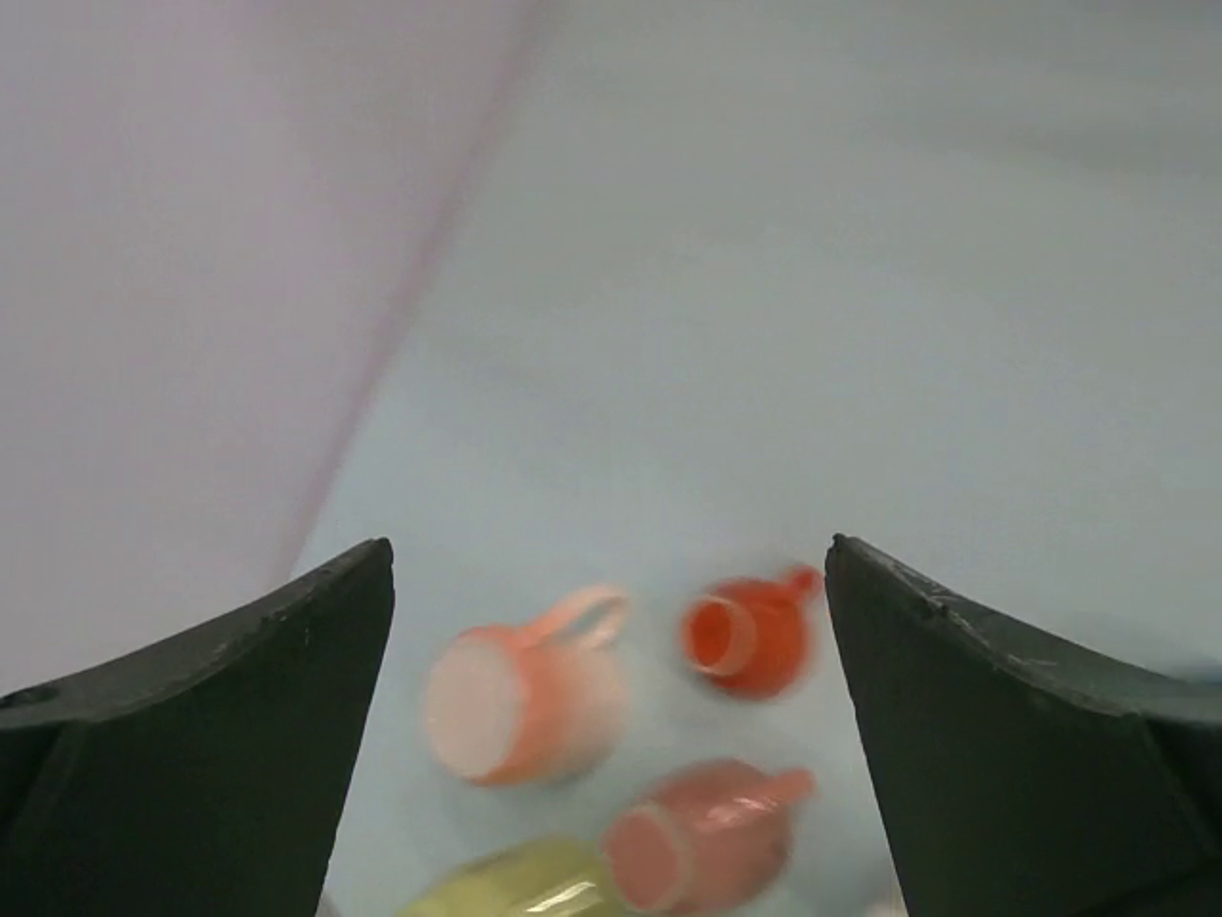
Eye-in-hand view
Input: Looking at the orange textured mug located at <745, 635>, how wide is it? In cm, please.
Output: 6.9
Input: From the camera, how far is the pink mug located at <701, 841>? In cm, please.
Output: 31.4
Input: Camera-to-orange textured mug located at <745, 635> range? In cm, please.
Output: 35.2
